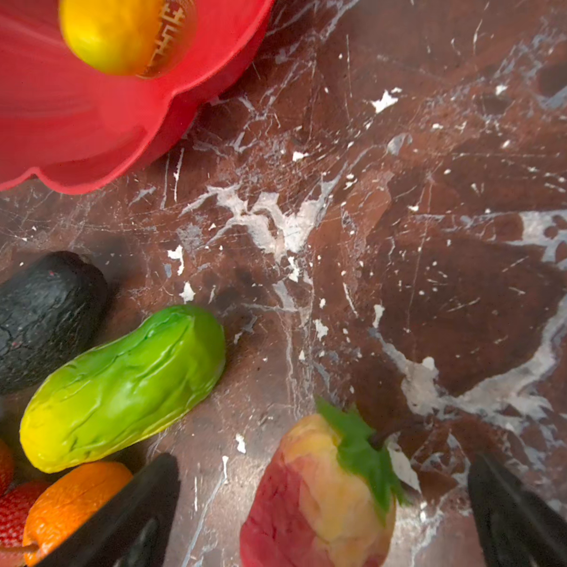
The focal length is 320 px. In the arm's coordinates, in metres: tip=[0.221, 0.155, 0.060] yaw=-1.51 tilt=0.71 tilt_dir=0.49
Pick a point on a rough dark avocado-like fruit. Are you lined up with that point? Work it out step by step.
Rough dark avocado-like fruit: at (31, 323)
Going straight down, the gripper lands at: (326, 457)
Gap right in the image ≈ -0.158 m
Gap up in the image ≈ 0.045 m
Image right, in the arm's axes = (cos(yaw), sin(yaw)) = (cos(-1.51), sin(-1.51)) = (0.061, -0.998)
Image up, in the arm's axes = (-sin(yaw), cos(yaw)) = (0.998, 0.061)
Move = gap right × image right + gap up × image up = -0.158 × (0.061, -0.998) + 0.045 × (0.998, 0.061) = (0.035, 0.160) m
Goal = tip + move = (0.221, 0.155) + (0.035, 0.160) = (0.256, 0.315) m
Distance to move = √(0.035² + 0.160²) = 0.164 m
Lined up (within 0.02 m)? 0.164 ≥ 0.02, so no
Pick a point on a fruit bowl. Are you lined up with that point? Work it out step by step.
Fruit bowl: at (63, 123)
Going straight down, the gripper lands at: (326, 457)
Gap right in the image ≈ -0.192 m
Gap up in the image ≈ 0.173 m
Image right, in the arm's axes = (cos(yaw), sin(yaw)) = (cos(-1.51), sin(-1.51)) = (0.061, -0.998)
Image up, in the arm's axes = (-sin(yaw), cos(yaw)) = (0.998, 0.061)
Move = gap right × image right + gap up × image up = -0.192 × (0.061, -0.998) + 0.173 × (0.998, 0.061) = (0.161, 0.202) m
Goal = tip + move = (0.221, 0.155) + (0.161, 0.202) = (0.382, 0.357) m
Distance to move = √(0.161² + 0.202²) = 0.258 m
Lined up (within 0.02 m)? 0.258 ≥ 0.02, so no
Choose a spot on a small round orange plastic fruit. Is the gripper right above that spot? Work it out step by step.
Small round orange plastic fruit: at (69, 502)
Going straight down, the gripper lands at: (326, 457)
Gap right in the image ≈ -0.130 m
Gap up in the image ≈ -0.033 m
Image right, in the arm's axes = (cos(yaw), sin(yaw)) = (cos(-1.51), sin(-1.51)) = (0.061, -0.998)
Image up, in the arm's axes = (-sin(yaw), cos(yaw)) = (0.998, 0.061)
Move = gap right × image right + gap up × image up = -0.130 × (0.061, -0.998) + (-0.033) × (0.998, 0.061) = (-0.041, 0.128) m
Goal = tip + move = (0.221, 0.155) + (-0.041, 0.128) = (0.180, 0.283) m
Distance to move = √((-0.041)² + 0.128²) = 0.134 m
Lined up (within 0.02 m)? 0.134 ≥ 0.02, so no
